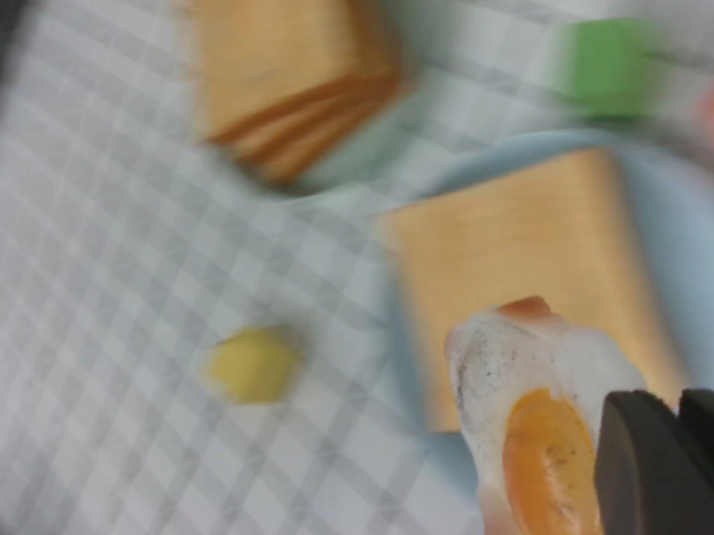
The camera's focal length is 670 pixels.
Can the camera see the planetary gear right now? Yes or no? No.
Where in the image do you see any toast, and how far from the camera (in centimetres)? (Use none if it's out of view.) (515, 245), 29 cm
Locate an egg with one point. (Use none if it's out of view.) (539, 423)
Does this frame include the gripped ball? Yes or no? No.
